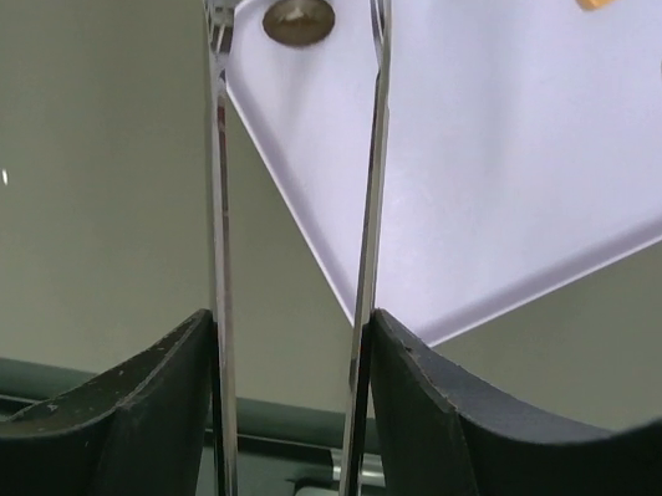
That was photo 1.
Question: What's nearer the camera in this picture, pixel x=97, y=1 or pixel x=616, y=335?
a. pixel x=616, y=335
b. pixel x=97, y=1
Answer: b

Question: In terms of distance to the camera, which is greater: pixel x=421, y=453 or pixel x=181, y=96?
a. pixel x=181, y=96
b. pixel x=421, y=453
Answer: a

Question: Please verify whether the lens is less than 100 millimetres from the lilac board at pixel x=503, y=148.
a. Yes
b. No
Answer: b

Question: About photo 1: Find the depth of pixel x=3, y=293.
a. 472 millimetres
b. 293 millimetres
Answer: b

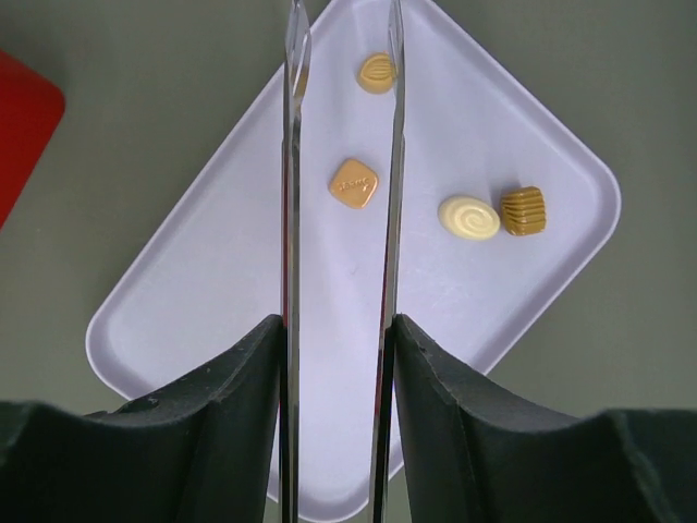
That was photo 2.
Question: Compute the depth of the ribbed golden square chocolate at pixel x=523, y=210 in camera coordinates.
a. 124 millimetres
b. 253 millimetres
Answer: b

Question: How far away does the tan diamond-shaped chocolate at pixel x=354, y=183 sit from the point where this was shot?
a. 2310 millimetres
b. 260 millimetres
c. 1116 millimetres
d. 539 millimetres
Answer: b

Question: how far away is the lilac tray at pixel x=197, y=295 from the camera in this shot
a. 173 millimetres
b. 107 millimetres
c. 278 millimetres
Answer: c

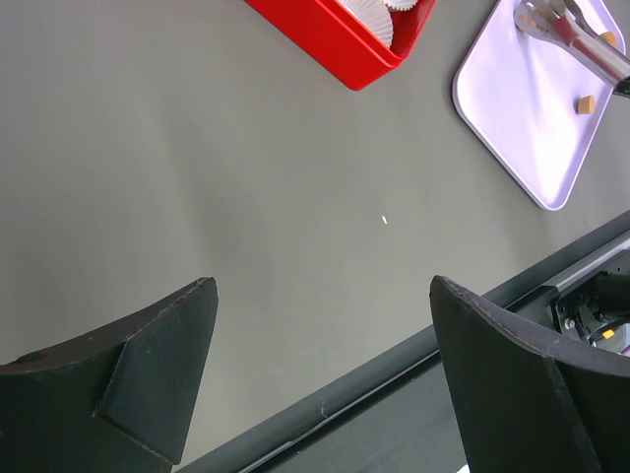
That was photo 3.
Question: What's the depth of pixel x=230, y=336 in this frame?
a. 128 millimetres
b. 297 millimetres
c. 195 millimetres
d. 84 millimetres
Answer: b

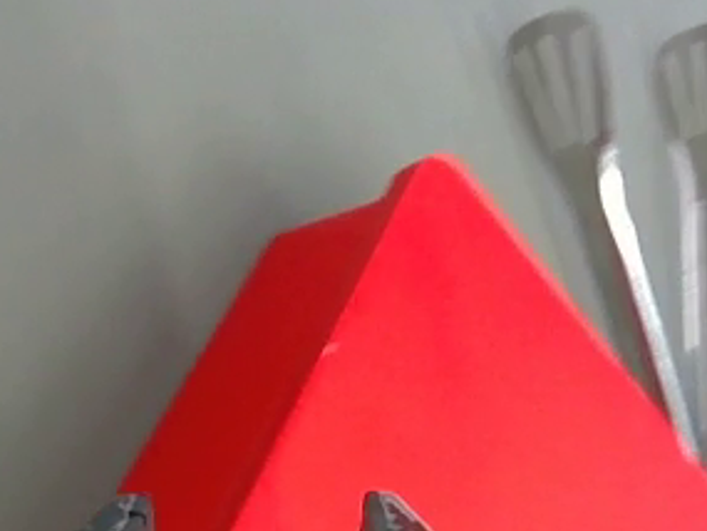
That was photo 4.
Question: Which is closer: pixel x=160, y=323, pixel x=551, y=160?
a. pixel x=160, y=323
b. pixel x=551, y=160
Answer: a

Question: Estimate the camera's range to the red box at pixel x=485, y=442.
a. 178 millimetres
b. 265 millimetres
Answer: b

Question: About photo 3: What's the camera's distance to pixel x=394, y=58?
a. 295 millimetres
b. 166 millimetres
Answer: a

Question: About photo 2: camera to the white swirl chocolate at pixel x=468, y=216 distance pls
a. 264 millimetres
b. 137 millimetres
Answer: a

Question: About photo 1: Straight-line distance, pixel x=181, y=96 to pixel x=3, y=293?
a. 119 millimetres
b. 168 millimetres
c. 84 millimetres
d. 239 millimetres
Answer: b

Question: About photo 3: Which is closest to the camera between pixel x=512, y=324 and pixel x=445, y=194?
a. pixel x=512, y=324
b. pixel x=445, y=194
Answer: a

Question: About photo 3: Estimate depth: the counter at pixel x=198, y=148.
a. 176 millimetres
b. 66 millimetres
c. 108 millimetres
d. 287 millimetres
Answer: d

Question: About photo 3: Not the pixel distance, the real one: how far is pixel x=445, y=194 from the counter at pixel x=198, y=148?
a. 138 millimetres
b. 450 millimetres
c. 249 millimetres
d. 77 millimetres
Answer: c

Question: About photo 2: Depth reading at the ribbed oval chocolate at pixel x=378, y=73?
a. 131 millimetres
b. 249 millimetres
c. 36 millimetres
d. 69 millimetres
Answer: b

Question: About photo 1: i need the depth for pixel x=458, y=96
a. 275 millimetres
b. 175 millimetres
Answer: a

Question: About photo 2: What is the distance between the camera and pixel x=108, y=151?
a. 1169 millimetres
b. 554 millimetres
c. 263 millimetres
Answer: c

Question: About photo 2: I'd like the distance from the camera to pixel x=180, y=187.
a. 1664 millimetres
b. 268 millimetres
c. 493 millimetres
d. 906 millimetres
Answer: b

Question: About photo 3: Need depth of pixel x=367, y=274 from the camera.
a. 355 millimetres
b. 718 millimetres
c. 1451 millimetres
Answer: a

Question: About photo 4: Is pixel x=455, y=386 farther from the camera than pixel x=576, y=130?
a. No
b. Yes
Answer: a

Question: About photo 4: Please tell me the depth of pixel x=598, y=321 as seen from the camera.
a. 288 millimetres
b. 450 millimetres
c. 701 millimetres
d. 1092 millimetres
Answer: b

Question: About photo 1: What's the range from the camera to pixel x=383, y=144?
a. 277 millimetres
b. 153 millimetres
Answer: a

